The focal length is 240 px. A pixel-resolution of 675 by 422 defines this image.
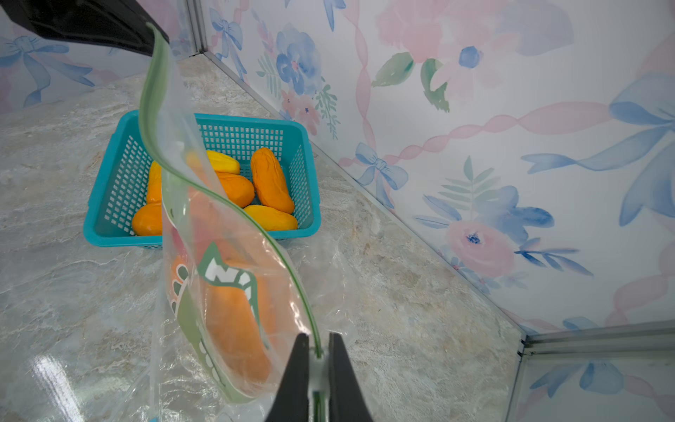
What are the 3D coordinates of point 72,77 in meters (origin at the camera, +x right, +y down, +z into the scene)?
(-0.626, -0.314, 0.589)

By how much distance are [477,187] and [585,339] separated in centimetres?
33.8

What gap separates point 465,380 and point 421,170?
0.40 meters

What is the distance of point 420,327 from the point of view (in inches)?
19.31

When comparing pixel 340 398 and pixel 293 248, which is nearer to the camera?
pixel 340 398

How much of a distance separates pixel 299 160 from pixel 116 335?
1.390 ft

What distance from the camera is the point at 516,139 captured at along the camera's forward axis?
0.38m

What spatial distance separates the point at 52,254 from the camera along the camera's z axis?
1.300ft

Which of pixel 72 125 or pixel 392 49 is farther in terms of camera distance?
pixel 72 125

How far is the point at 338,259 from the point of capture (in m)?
0.52

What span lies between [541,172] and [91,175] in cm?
81.9

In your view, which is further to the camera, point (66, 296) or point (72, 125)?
point (72, 125)

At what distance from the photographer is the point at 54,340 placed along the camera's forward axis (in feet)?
1.14

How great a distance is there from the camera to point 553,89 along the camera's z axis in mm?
321

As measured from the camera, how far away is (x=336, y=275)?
497 mm

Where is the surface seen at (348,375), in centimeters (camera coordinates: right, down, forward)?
(0.8, 4.6, 7.1)

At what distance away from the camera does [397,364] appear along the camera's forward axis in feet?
1.46

